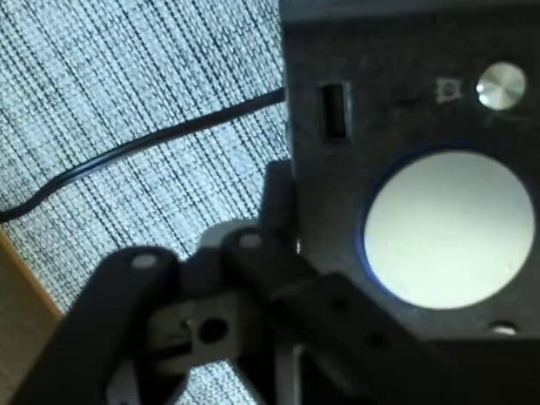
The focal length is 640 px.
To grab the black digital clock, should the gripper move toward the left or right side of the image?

right

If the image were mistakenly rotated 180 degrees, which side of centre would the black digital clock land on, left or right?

left

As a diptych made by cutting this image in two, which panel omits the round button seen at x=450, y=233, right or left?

left

